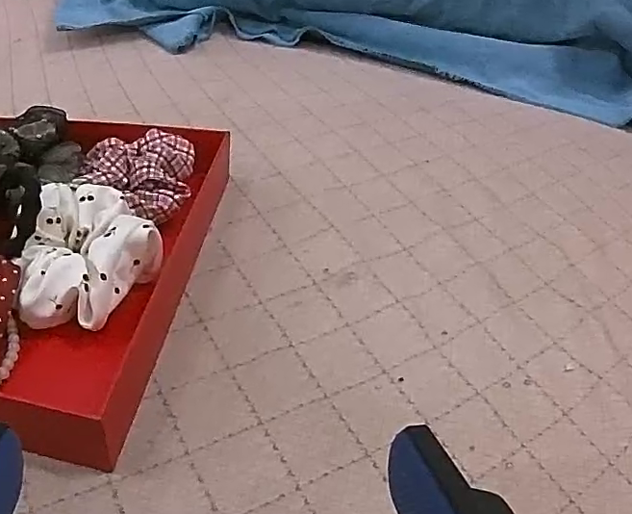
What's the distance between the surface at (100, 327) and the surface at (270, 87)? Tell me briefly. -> Around 337 millimetres.
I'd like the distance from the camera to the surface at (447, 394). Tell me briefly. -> Depth: 267 millimetres.
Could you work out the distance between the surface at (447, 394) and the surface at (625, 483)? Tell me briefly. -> Approximately 98 millimetres.
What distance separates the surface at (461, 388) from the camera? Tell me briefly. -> 271 millimetres from the camera.
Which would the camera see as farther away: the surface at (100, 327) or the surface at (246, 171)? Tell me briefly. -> the surface at (246, 171)
